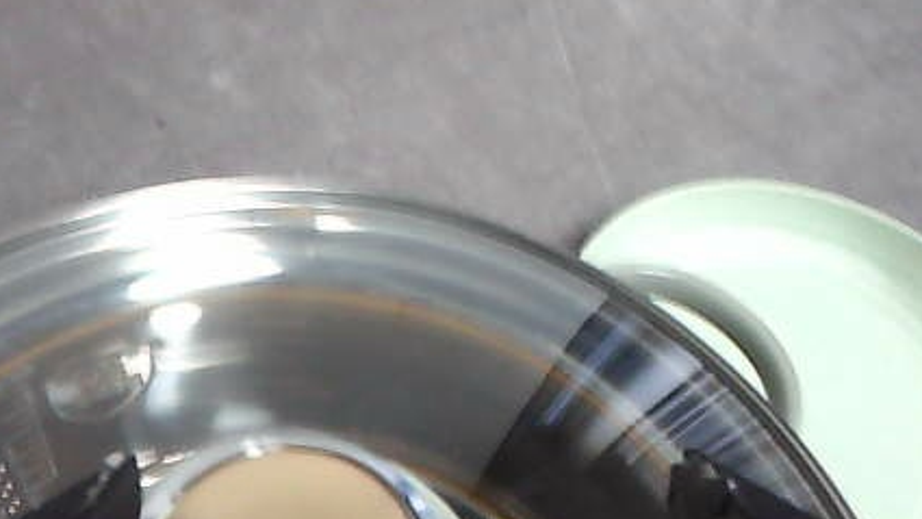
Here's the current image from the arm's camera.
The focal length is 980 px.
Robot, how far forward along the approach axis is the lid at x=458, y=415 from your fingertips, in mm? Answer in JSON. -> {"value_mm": 106}
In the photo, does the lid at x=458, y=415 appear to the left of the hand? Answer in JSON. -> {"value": false}
